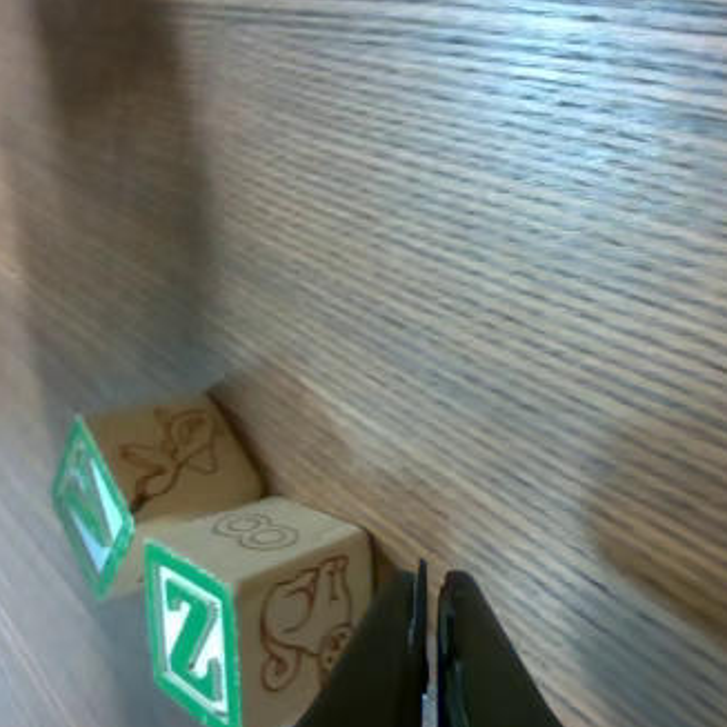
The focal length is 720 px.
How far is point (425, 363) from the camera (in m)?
0.12
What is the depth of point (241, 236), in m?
0.15
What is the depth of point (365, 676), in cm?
6.4
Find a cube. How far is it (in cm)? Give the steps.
Position in the image: (154, 472)
Edge pixels: (63, 527), (230, 430)
Span in pixels = sqrt((230 - 63)^2 + (527 - 430)^2) = 193 px
Real span ≈ 4.1 cm
Distance from the camera = focal length * real span / span in pixels = 720 * 4.1 / 193 = 15.3 cm
